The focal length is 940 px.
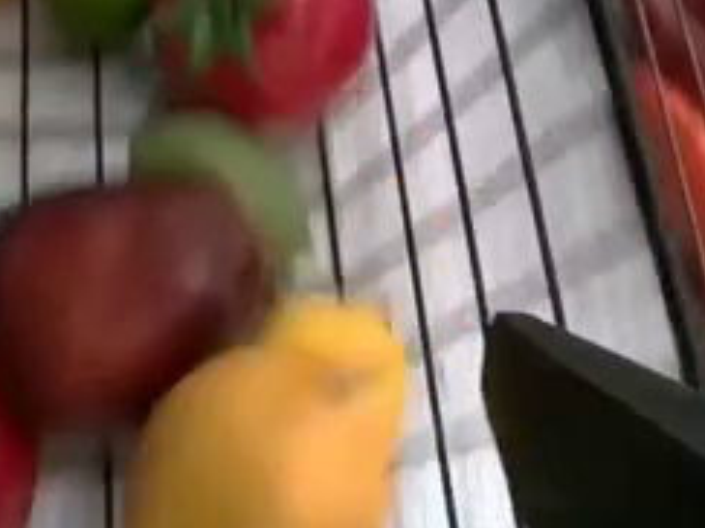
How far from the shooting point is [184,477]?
208mm

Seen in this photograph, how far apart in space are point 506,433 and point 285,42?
0.186 m

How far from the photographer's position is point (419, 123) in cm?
34.2

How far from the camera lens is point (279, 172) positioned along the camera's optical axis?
0.269 meters

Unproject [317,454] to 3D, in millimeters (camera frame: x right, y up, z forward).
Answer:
(-8, -40, 207)

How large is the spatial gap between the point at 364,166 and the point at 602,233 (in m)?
0.081

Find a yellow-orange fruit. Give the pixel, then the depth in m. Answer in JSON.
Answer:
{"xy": [262, 456], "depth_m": 0.204}

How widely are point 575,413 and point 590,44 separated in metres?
0.297

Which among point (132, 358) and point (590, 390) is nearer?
point (590, 390)

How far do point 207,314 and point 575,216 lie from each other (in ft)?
0.534

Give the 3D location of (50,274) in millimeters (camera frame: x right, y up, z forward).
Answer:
(-70, -3, 215)

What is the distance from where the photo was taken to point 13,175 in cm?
29.9

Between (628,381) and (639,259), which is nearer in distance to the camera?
(628,381)

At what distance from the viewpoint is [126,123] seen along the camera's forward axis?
0.313 metres

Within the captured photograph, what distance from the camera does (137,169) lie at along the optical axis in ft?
0.868

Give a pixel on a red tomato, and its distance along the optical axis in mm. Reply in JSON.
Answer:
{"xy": [262, 10], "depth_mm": 269}

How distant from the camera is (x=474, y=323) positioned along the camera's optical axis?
0.320m

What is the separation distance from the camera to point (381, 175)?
331mm

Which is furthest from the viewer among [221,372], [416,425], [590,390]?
[416,425]

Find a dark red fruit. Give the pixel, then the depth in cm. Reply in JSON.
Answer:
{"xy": [111, 294], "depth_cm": 21.6}
